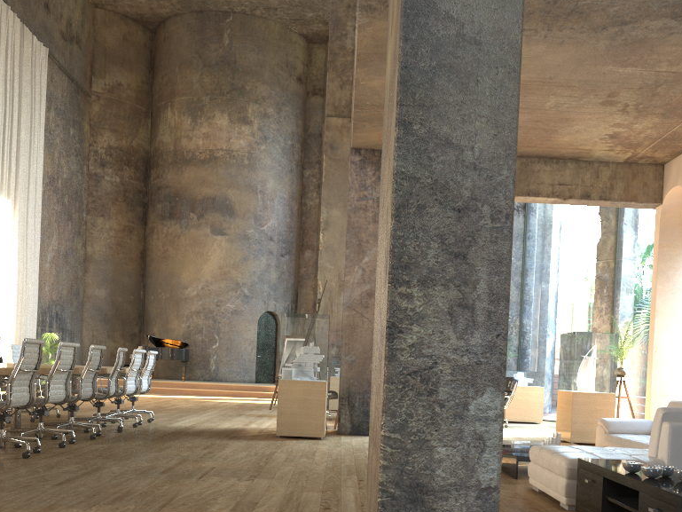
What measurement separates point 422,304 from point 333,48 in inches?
642

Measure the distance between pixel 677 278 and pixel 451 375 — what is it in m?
8.90

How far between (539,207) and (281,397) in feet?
135

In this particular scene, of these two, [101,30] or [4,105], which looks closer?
[4,105]

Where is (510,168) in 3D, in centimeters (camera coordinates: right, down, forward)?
(62, -31, 291)

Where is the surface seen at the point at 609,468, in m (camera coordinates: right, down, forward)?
(1.58, 1.23, 4.41)

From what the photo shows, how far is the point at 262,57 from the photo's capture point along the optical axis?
25.4 metres

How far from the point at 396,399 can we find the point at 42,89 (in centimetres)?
2013

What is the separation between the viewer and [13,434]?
8481 millimetres

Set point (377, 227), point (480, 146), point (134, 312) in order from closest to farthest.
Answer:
point (480, 146), point (377, 227), point (134, 312)

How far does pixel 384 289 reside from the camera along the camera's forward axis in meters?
3.08

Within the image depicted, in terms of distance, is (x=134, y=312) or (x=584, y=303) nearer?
(x=134, y=312)

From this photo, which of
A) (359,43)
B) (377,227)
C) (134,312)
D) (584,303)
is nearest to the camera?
(359,43)

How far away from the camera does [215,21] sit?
25.2 m

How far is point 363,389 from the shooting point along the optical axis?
10.4 meters

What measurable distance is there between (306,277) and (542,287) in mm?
8567

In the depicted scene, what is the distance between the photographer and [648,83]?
8057mm

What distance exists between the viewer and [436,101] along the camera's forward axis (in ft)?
9.64

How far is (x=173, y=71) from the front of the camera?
83.7 feet

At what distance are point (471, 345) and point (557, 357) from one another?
2949 centimetres

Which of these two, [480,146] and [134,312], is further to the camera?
[134,312]

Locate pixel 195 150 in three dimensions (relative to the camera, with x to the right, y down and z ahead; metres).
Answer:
(-4.42, -3.14, 24.74)

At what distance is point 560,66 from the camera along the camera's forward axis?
25.5 feet
